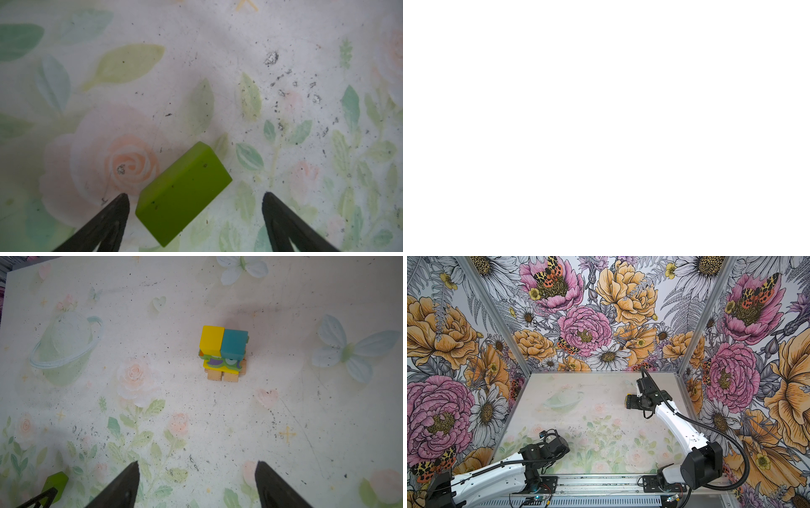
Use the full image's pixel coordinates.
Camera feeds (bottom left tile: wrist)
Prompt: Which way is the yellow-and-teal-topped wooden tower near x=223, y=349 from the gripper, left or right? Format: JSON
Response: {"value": "right"}

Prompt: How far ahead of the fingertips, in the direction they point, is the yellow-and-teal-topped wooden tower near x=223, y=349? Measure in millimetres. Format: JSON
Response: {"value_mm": 126}

